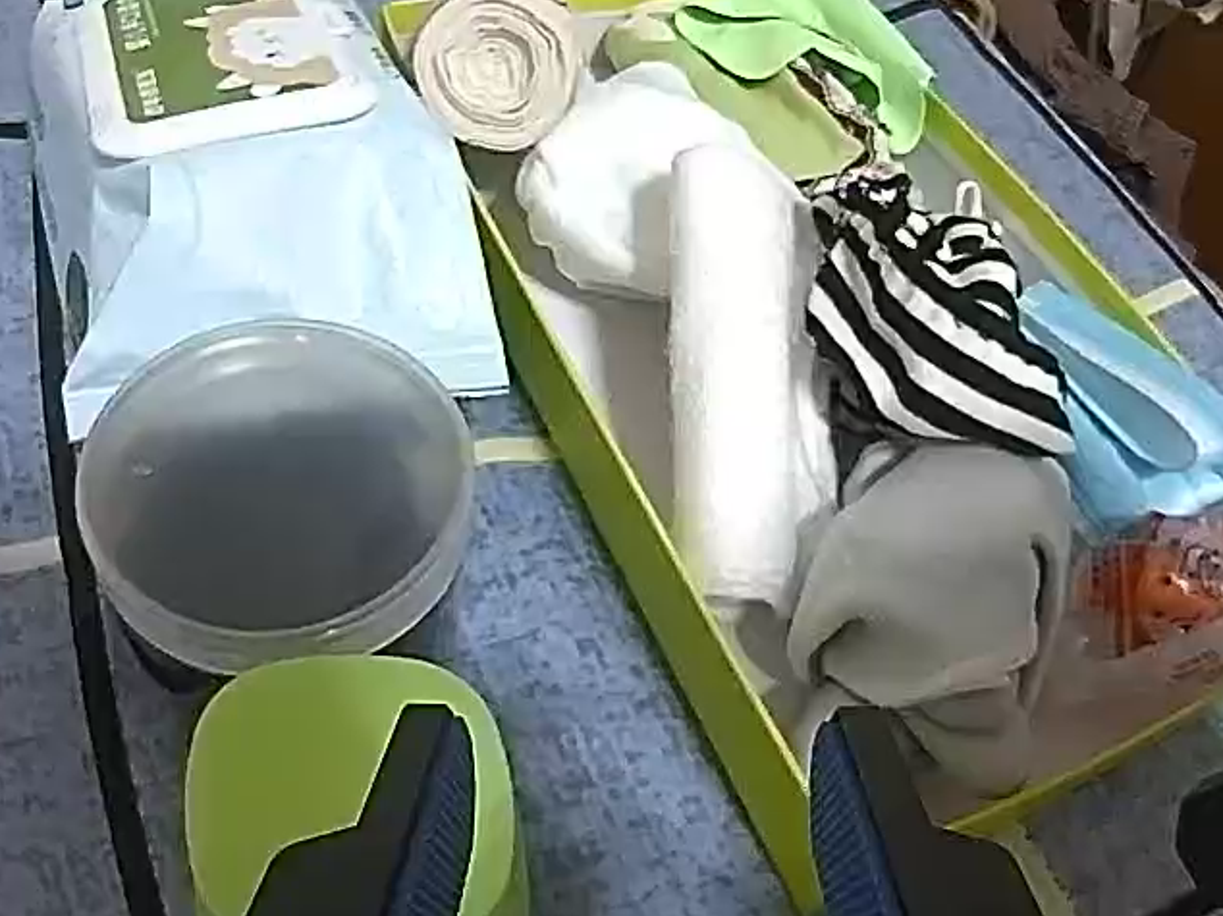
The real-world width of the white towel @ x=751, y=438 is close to 3.1 cm.
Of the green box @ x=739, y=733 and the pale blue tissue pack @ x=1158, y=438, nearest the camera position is the green box.
